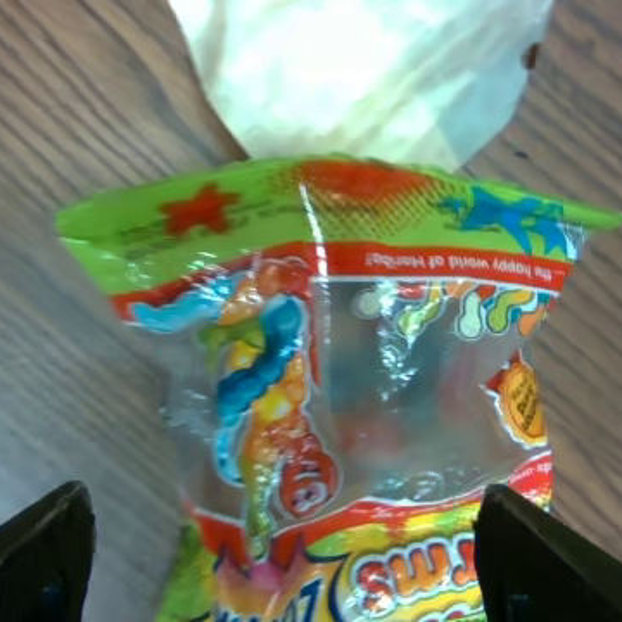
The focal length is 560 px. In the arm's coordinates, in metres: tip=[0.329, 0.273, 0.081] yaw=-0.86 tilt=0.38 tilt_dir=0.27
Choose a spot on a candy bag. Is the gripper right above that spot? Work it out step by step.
Candy bag: pixel (337, 380)
Where the gripper would land: (254, 441)
Offset right in the image ~ 0.020 m
Offset up in the image ~ 0.014 m
Image right, in the arm's axes = (cos(yaw), sin(yaw)) = (cos(-0.86), sin(-0.86)) = (0.652, -0.758)
Image up, in the arm's axes = (-sin(yaw), cos(yaw)) = (0.758, 0.652)
Move = offset right * image right + offset up * image up = 0.020 * (0.652, -0.758) + 0.014 * (0.758, 0.652) = (0.024, -0.006) m
Goal = tip + move = (0.329, 0.273) + (0.024, -0.006) = (0.353, 0.267) m
Length of the move = sqrt(0.024**2 + (-0.006)**2) = 0.025 m
Lined up (within 0.02 m)? 0.025 >= 0.02, so no
